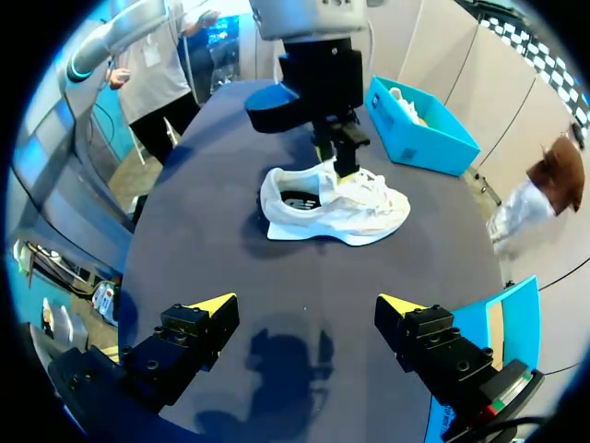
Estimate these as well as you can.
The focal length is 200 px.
From the camera's point of view, which is nearer: pixel (229, 166) or pixel (315, 236)?
Pixel (315, 236) is in front.

Give the 3D distance separating pixel (253, 75) and pixel (229, 166). Measure in cm.
Somewhere around 200.6cm.

Please tell me the depth of pixel (337, 217) as seen from the camera. Measure in cm.
Somewhere near 29.8cm.

Could you figure out which of pixel (418, 84) and pixel (253, 75) is farther away?
That's pixel (253, 75).

